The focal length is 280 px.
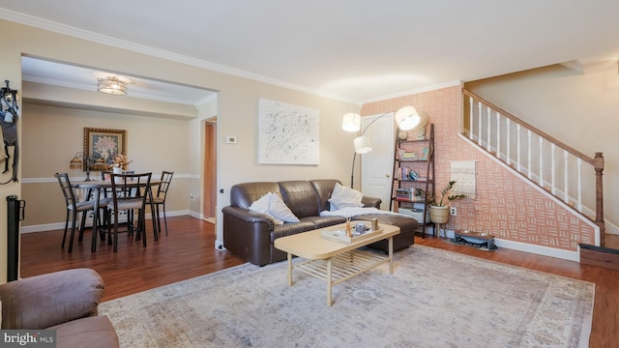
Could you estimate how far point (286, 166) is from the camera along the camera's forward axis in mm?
4508

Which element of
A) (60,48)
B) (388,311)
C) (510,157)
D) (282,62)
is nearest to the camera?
(388,311)

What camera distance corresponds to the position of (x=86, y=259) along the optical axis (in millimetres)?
3248

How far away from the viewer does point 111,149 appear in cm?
530

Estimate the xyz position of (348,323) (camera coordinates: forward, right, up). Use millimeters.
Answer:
(1946, 276, -1053)

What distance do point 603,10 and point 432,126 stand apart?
2294 mm

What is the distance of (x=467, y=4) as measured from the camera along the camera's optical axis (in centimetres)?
228

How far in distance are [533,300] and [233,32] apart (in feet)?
12.0

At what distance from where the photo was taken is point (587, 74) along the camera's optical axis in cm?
402

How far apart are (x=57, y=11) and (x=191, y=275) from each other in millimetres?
2666

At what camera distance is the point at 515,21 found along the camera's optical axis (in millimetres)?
2545

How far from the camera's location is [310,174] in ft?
16.0

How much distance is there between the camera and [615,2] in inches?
88.3

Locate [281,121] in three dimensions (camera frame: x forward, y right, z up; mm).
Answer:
(4359, -435, 832)

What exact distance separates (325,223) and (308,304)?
1.41 metres

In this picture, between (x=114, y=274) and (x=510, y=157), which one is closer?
(x=114, y=274)

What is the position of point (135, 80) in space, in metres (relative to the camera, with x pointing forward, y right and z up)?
(4.35, -2.73, 1.47)

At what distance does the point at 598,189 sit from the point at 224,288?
14.4ft

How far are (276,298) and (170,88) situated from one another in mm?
4115

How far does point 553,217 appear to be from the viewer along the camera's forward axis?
11.6ft

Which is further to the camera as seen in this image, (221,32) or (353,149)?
(353,149)

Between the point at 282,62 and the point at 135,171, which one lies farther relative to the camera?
the point at 135,171

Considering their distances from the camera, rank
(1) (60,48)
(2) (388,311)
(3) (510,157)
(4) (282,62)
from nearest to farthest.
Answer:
(2) (388,311), (1) (60,48), (4) (282,62), (3) (510,157)
